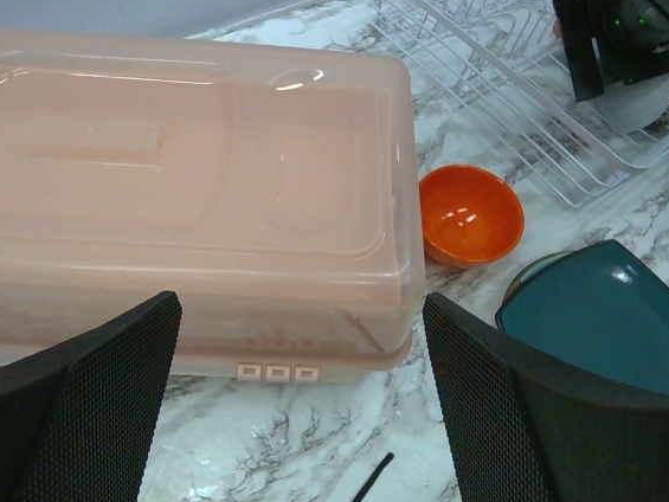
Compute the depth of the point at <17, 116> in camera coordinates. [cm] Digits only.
28.0
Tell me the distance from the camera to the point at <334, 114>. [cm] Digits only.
30.3
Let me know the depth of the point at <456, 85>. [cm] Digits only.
61.7
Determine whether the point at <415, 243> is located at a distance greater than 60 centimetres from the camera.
no
